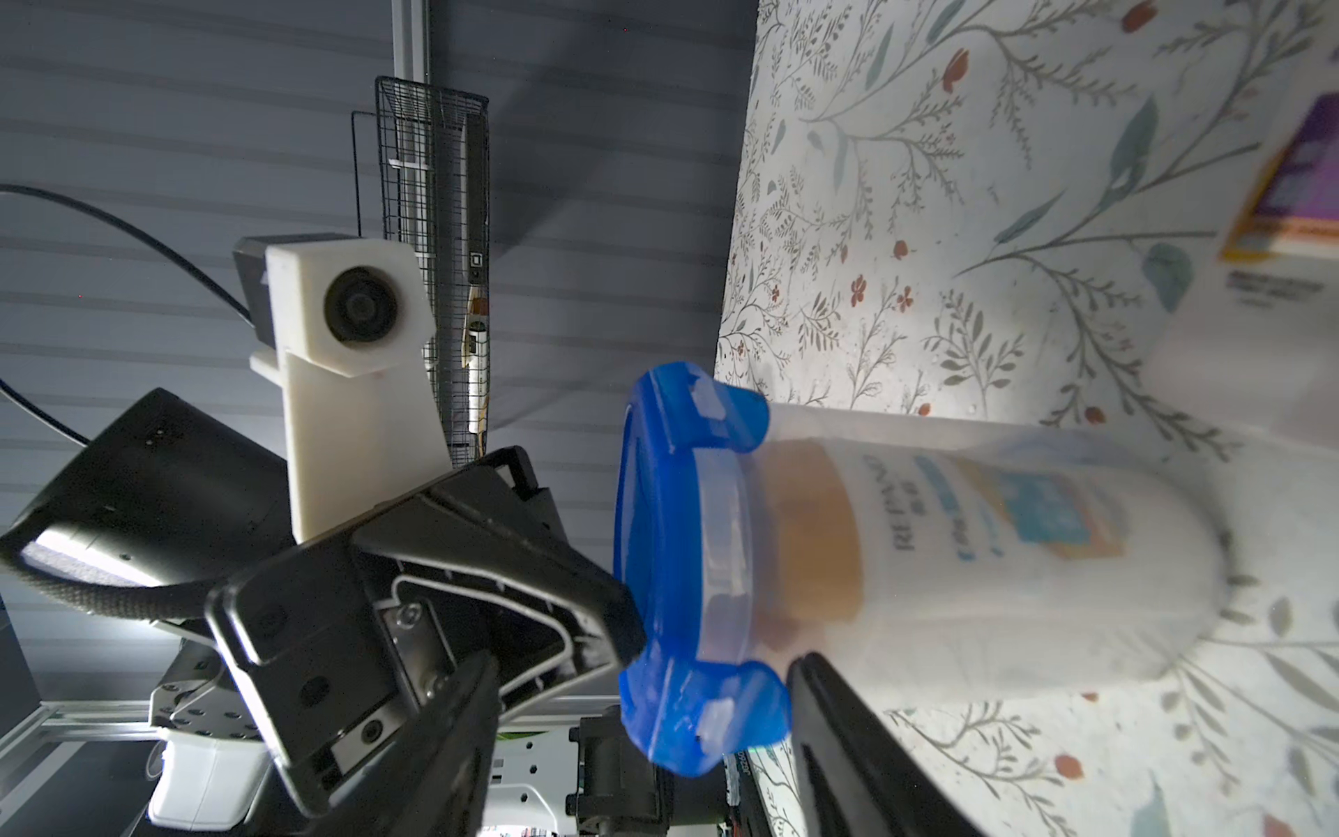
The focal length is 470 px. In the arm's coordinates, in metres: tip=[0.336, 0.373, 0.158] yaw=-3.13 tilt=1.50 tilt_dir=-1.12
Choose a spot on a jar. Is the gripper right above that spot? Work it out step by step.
Jar: at (1050, 646)
Where the gripper would land: (651, 678)
Offset right in the picture ≈ 0.000 m
Offset up in the picture ≈ 0.010 m
Picture right, in the arm's axes = (cos(yaw), sin(yaw)) = (cos(-3.13), sin(-3.13)) = (-1.000, -0.012)
Picture up, in the arm's axes = (-sin(yaw), cos(yaw)) = (0.012, -1.000)
Move = offset right · picture right + offset up · picture up = 0.000 · (-1.000, -0.012) + 0.010 · (0.012, -1.000) = (0.000, -0.010) m
New position = tip + move = (0.336, 0.373) + (0.000, -0.010) = (0.336, 0.363) m
Length of the move = √(0.000² + (-0.010)²) = 0.010 m
Lined up (within 0.02 m)? 0.010 < 0.02, so yes
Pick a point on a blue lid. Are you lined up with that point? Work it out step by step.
Blue lid: at (681, 508)
Where the gripper would land: (651, 678)
Offset right in the picture ≈ 0.020 m
Offset up in the picture ≈ 0.026 m
Picture right, in the arm's axes = (cos(yaw), sin(yaw)) = (cos(-3.13), sin(-3.13)) = (-1.000, -0.012)
Picture up, in the arm's axes = (-sin(yaw), cos(yaw)) = (0.012, -1.000)
Move = offset right · picture right + offset up · picture up = 0.020 · (-1.000, -0.012) + 0.026 · (0.012, -1.000) = (-0.020, -0.026) m
New position = tip + move = (0.336, 0.373) + (-0.020, -0.026) = (0.316, 0.347) m
Length of the move = √((-0.020)² + (-0.026)²) = 0.033 m
Lined up (within 0.02 m)? 0.033 ≥ 0.02, so no
